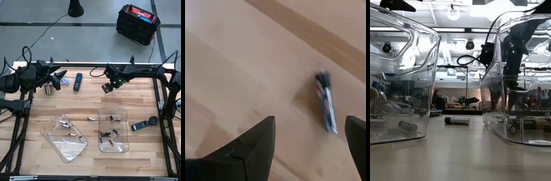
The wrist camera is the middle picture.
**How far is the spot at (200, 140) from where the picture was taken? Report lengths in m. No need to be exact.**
~0.17 m.

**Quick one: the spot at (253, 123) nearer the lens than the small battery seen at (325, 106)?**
No.

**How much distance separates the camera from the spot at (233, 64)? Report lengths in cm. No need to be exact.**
~15 cm.

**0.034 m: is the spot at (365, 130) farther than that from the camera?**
Yes.

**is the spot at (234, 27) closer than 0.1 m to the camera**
No.

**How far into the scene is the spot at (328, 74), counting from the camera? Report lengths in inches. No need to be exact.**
~5 in.

